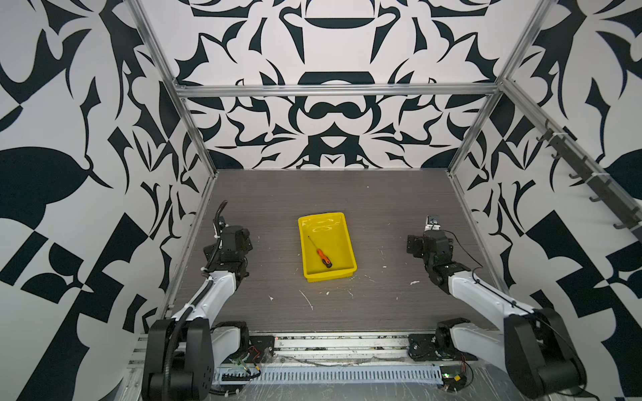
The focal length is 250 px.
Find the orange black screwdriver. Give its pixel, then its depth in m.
(325, 261), 0.913 m
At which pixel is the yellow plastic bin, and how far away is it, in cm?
(328, 253), 94.6 cm
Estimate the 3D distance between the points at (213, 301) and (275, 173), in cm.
80.2
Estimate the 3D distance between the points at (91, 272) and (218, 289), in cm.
34.6
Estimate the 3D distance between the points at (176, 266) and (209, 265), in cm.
42.2
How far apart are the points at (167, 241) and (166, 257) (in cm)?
5.8
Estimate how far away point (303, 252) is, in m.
0.880
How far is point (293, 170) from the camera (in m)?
1.258
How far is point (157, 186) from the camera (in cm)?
88.4
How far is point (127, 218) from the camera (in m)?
0.750
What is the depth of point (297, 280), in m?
0.893
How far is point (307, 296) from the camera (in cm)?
85.8
